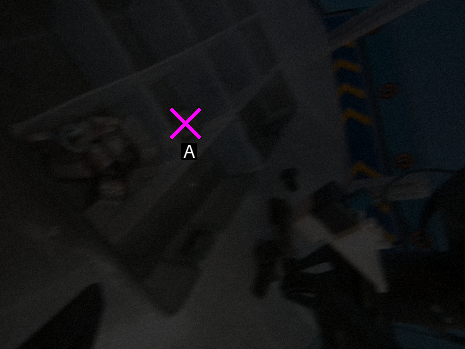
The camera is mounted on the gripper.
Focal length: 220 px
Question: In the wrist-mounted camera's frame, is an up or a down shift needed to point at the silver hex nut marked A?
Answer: up

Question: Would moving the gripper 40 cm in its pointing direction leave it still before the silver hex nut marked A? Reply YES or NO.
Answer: NO

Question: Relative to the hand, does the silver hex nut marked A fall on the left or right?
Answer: left

